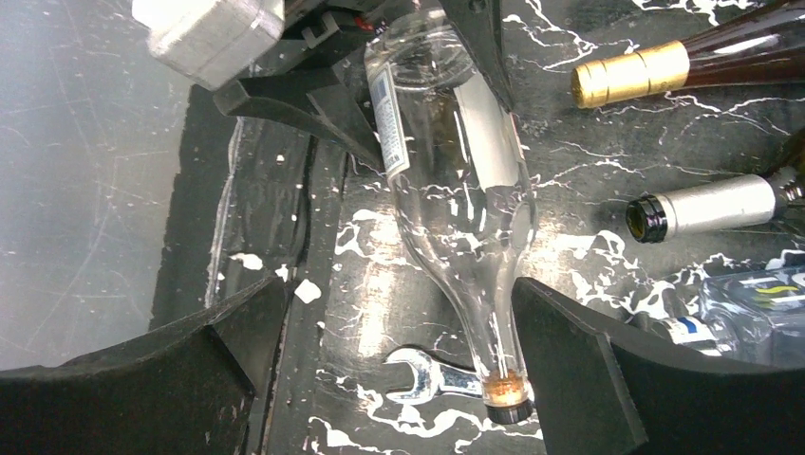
Which of the wrench at 439,378 or the gold-capped dark bottle at 747,51 sits with a smaller gap to the image's upper border?
Answer:
The gold-capped dark bottle
If a divider is placed between the gold-capped dark bottle at 747,51 and the wrench at 439,378, on which side of it in the image does the wrench at 439,378 end up, left or right?
Answer:
Left
Shifting the gold-capped dark bottle at 747,51 which way, left or right in the camera view, would widen the horizontal gap between it and the wrench at 439,378?
Answer:
Right
